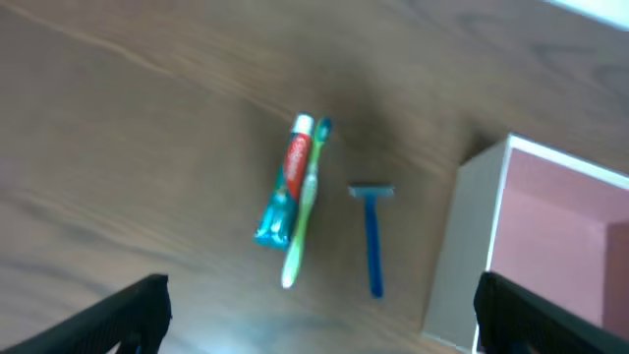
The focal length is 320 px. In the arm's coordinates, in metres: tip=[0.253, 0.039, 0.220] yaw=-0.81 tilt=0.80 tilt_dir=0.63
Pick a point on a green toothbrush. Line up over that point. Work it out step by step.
Green toothbrush: pixel (324, 127)
Going straight down, the gripper lands at: (284, 288)
Error right in the image ≈ 0.039 m
Error up in the image ≈ 0.176 m
Image right, in the arm's axes = (cos(yaw), sin(yaw)) = (cos(-0.81), sin(-0.81)) = (0.689, -0.724)
Image up, in the arm's axes = (-sin(yaw), cos(yaw)) = (0.724, 0.689)
Move = error right × image right + error up × image up = 0.039 × (0.689, -0.724) + 0.176 × (0.724, 0.689) = (0.154, 0.093) m
Target = tip + move = (0.253, 0.039) + (0.154, 0.093) = (0.407, 0.132) m
Distance to move = √(0.154² + 0.093²) = 0.180 m
Already lined up (within 0.02 m)? 0.180 ≥ 0.02, so no
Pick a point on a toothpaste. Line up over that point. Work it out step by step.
Toothpaste: pixel (273, 231)
Going straight down, the gripper lands at: (284, 288)
Error right in the image ≈ -0.013 m
Error up in the image ≈ 0.054 m
Image right, in the arm's axes = (cos(yaw), sin(yaw)) = (cos(-0.81), sin(-0.81)) = (0.689, -0.724)
Image up, in the arm's axes = (-sin(yaw), cos(yaw)) = (0.724, 0.689)
Move = error right × image right + error up × image up = -0.013 × (0.689, -0.724) + 0.054 × (0.724, 0.689) = (0.030, 0.047) m
Target = tip + move = (0.253, 0.039) + (0.030, 0.047) = (0.283, 0.086) m
Distance to move = √(0.030² + 0.047²) = 0.056 m
Already lined up (within 0.02 m)? 0.056 ≥ 0.02, so no
